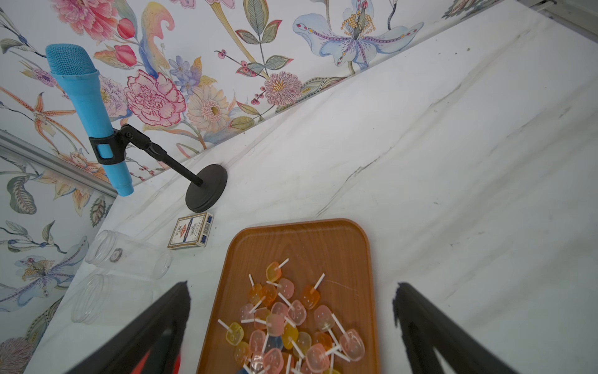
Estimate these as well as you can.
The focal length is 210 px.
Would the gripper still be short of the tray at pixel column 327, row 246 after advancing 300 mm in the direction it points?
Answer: no
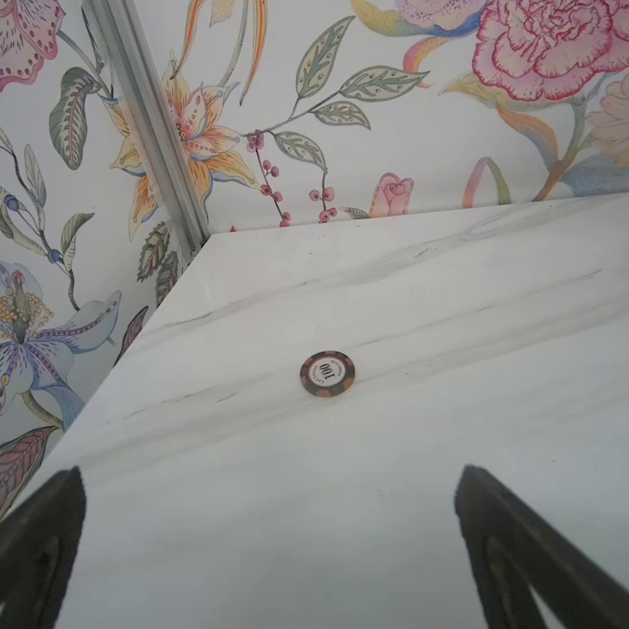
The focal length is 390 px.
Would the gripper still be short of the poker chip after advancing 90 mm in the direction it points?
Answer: yes
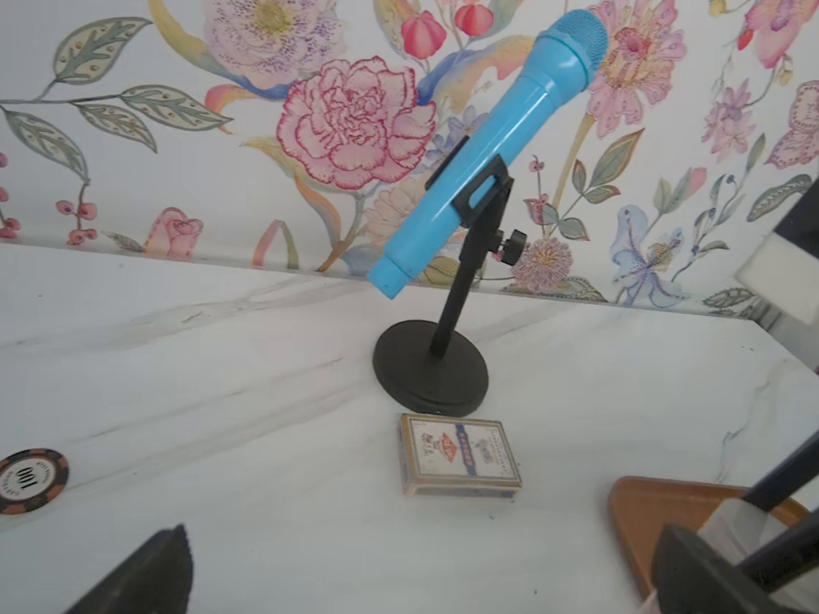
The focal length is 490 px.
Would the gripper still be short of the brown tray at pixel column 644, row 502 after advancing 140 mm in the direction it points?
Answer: yes
